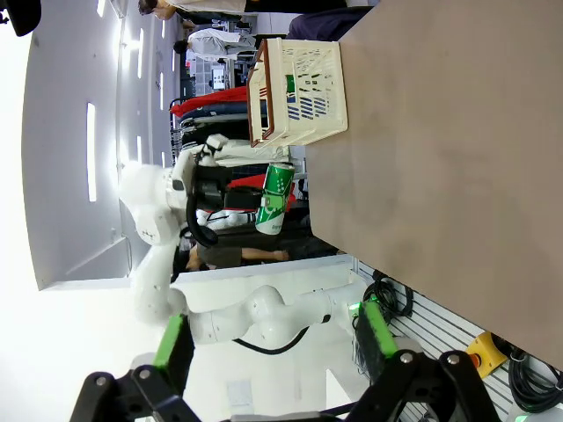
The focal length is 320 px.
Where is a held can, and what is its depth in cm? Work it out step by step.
Position in the image: (275, 198)
Endpoints: (262, 196), (288, 201)
Size in the image = sqrt((288 - 262)^2 + (201 - 196)^2) = 26 px
Actual size ≈ 5.1 cm
Distance = focal length * actual size / size in the image = 320 * 5.1 / 26 = 62.8 cm
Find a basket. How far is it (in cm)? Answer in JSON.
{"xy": [303, 93], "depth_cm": 75.2}
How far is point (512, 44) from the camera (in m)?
0.27
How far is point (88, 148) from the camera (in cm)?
295.9
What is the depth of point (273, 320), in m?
0.94
